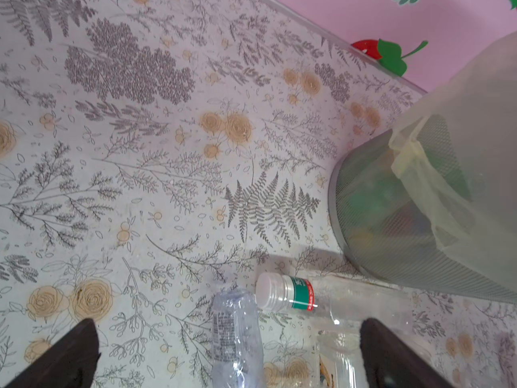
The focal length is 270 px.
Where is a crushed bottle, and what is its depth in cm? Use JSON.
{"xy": [235, 339], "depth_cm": 26.9}
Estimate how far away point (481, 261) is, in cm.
22.0
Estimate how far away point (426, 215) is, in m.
0.267
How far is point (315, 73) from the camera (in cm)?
46.9
